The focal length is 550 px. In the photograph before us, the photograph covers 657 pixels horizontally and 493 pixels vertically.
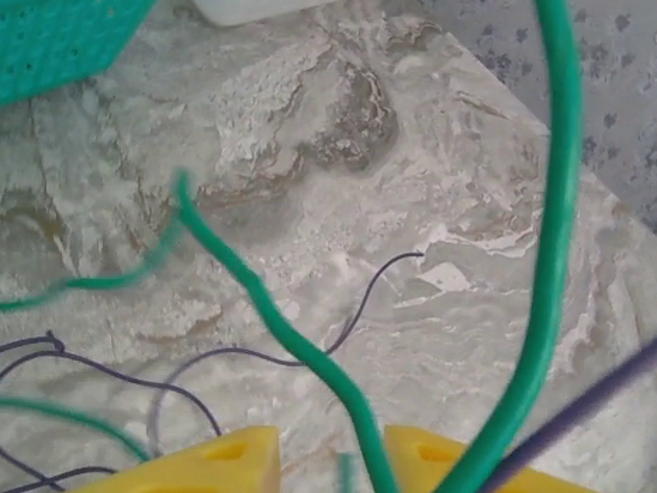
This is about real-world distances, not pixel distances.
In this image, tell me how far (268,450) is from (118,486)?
2.1 centimetres

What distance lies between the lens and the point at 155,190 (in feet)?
0.89

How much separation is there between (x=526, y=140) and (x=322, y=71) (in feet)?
0.61

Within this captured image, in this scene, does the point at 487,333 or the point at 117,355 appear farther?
the point at 487,333

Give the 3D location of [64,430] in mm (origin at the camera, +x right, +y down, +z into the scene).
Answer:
(-98, 68, 202)

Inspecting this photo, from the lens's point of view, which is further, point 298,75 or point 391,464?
point 298,75

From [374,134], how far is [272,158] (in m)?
0.09

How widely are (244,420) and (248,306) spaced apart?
5.4cm

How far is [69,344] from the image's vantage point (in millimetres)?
218

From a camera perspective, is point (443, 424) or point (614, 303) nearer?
point (443, 424)

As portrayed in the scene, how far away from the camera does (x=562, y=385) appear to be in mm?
330

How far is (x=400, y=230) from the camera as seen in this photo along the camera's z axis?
335 millimetres

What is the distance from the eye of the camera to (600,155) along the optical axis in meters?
0.54

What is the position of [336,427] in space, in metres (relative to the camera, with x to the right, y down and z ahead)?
(0.004, 0.082, 0.251)

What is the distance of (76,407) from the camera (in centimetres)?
20.8

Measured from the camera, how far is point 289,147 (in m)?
0.33

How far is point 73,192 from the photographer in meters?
0.25

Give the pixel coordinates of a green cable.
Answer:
(273, 326)
